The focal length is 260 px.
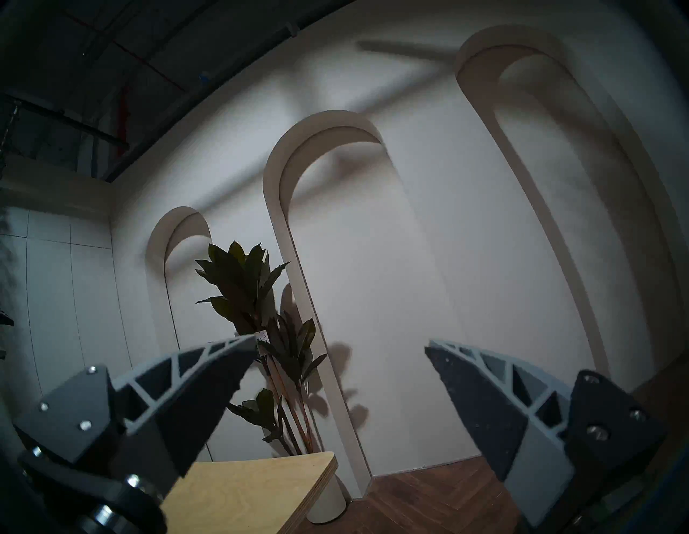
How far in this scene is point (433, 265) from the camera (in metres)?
1.42

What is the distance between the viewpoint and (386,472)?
140.2cm

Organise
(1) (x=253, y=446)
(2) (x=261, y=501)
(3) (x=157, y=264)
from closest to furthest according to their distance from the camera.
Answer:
(2) (x=261, y=501)
(1) (x=253, y=446)
(3) (x=157, y=264)

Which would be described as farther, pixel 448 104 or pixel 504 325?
pixel 448 104

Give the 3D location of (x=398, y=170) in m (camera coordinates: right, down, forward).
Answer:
(0.302, -0.506, 1.351)

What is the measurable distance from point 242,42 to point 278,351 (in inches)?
146.34

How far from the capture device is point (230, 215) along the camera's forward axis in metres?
1.72

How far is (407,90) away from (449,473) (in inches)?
81.78

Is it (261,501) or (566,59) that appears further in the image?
(566,59)

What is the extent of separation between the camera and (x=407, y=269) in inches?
57.80

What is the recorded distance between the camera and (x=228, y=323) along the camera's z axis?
1.86 metres

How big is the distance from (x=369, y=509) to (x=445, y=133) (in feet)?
6.35

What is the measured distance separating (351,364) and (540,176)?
1.50 m

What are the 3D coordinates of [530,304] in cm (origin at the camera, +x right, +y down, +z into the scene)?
(84.4, 16.8, 108.1)

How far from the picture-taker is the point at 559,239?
1212 mm

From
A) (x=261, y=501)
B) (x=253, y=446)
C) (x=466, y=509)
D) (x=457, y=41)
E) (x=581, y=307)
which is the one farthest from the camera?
(x=253, y=446)

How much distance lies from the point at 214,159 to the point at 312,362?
1.58 metres

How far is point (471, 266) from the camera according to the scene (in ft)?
3.90

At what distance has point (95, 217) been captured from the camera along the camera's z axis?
205.2 centimetres

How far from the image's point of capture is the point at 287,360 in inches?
52.86

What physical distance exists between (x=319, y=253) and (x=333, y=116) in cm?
86.7

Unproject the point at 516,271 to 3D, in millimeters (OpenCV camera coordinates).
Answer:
(790, 22, 1116)

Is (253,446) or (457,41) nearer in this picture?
(457,41)
